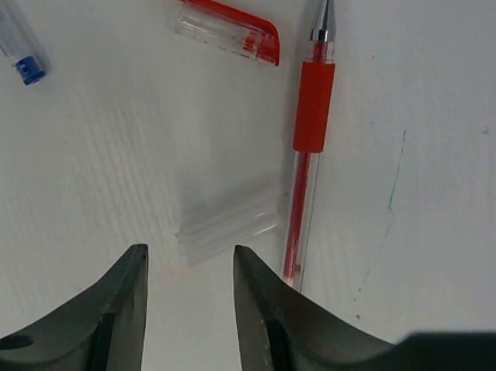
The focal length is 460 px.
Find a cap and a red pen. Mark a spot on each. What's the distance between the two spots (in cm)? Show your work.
Cap: pixel (208, 21), depth ≈ 15.3 cm
Red pen: pixel (316, 71), depth ≈ 14.8 cm
Offset in the image plane ≈ 4.0 cm
Depth offset = 15.3 - 14.8 = 0.5 cm
Total distance = sqrt(offset in the image plane^2 + depth offset^2) = sqrt(4.0^2 + 0.5^2) = 4.0 cm
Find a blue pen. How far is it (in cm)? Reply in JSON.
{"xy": [19, 50], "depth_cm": 16.3}
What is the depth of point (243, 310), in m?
0.118
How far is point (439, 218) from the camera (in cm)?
16.5
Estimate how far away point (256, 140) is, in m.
0.164
